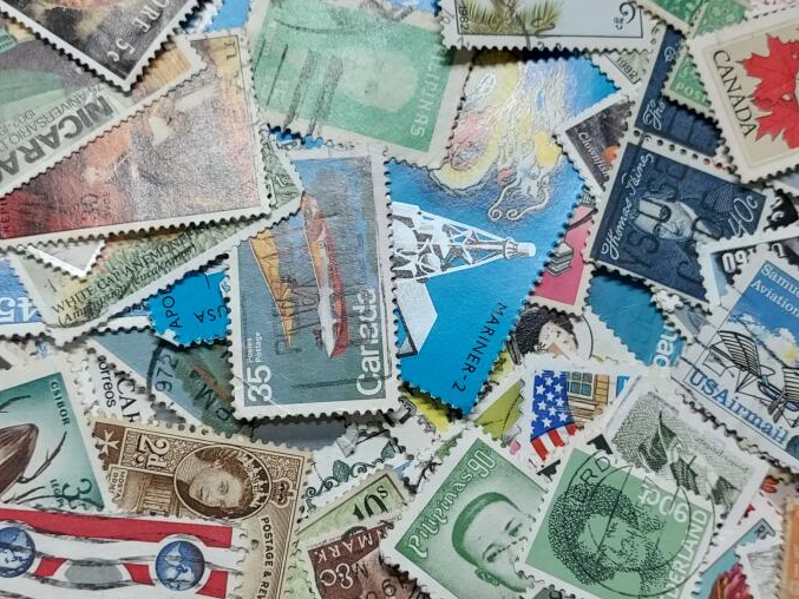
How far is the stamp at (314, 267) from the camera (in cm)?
16.7
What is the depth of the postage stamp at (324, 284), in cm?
16.7
